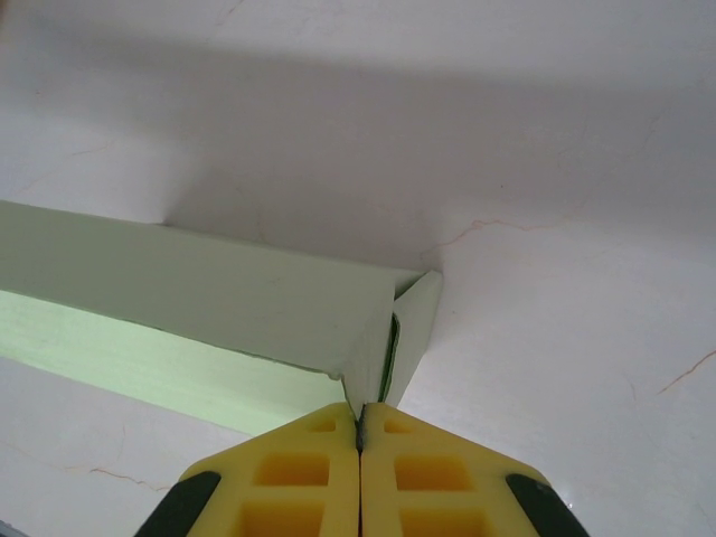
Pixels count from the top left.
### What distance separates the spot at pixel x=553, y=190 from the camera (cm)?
19 centimeters

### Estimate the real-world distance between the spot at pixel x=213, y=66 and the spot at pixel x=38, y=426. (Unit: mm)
250 millimeters

